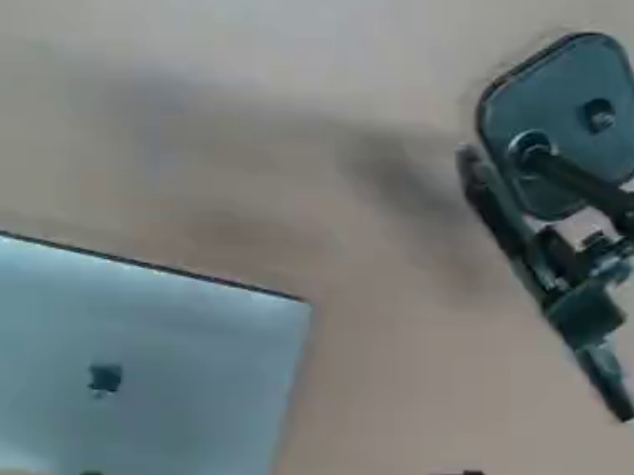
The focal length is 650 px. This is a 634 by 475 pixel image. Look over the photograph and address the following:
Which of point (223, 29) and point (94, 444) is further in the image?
point (94, 444)

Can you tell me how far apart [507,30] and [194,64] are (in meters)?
0.235

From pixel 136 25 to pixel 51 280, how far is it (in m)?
0.204

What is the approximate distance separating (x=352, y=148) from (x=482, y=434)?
297 mm

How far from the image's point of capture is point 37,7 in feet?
1.527

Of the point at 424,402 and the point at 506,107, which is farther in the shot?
the point at 424,402

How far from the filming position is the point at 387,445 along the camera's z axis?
591mm

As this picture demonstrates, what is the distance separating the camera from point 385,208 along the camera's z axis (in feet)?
1.728

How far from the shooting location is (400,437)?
59.0 cm

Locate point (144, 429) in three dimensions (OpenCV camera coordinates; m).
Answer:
(-0.149, 0.167, 0.553)

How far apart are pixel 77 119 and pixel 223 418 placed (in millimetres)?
272

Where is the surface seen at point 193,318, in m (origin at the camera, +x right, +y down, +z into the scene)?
(-0.101, 0.067, 0.527)

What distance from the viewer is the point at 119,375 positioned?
536 mm

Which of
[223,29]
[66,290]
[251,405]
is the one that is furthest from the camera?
[251,405]

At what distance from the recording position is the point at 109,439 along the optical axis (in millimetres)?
554

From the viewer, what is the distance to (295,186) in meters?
0.516

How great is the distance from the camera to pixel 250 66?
0.488 metres

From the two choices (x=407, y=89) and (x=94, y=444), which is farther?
(x=94, y=444)

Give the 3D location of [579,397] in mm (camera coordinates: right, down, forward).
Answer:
(247, 150, 593)

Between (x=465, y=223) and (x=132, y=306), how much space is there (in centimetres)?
28.0

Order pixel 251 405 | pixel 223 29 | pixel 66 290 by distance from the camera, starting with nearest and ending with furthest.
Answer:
pixel 223 29 < pixel 66 290 < pixel 251 405

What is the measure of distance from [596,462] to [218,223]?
1.423ft

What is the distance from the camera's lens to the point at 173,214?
20.25 inches
